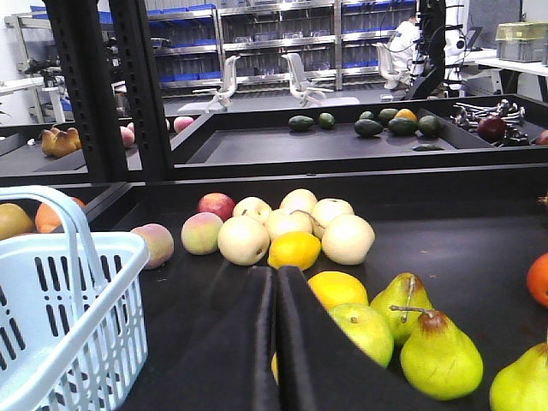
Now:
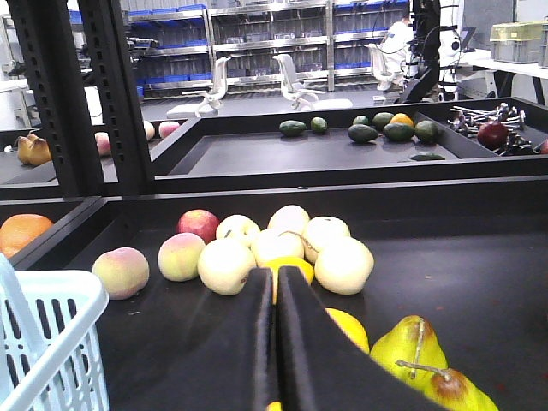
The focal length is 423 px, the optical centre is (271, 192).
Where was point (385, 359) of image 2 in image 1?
[382, 308]
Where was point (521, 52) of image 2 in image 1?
[526, 51]
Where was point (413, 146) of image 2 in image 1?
[416, 140]
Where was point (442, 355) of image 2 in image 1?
[430, 306]
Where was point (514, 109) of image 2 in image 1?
[514, 105]
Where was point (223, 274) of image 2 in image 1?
[239, 246]
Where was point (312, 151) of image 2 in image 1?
[320, 144]
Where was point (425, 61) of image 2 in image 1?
[430, 59]
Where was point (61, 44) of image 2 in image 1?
[91, 42]
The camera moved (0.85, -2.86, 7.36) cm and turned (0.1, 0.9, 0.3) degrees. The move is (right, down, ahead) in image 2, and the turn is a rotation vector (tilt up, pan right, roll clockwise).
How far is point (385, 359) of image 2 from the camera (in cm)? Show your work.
Same point in image 1: (382, 308)
Lens distortion: small
Corrected for the turn = (382, 308) rotated by (-0.1, -0.9, -0.3) degrees = (376, 308)
Disparity in y = 308 - 359 = -51 px
Pixels from centre = 308 - 192 = 116 px
Depth = (focal length * move down - pixels from centre * move ahead) / disparity = (423 * (-2.86) - 116 * 7.36) / (-51) = (-1209.78 - 853.76) / (-51) = -2063.54 / (-51) = 40.5 cm
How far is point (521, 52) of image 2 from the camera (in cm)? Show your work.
Same point in image 1: (526, 51)
Lens distortion: small
Corrected for the turn = (526, 51) rotated by (-0.1, -0.9, -0.3) degrees = (516, 52)
Disparity in x = 516 - 521 = -5 px, too small to triangulate
Depth ~ 247.3 cm
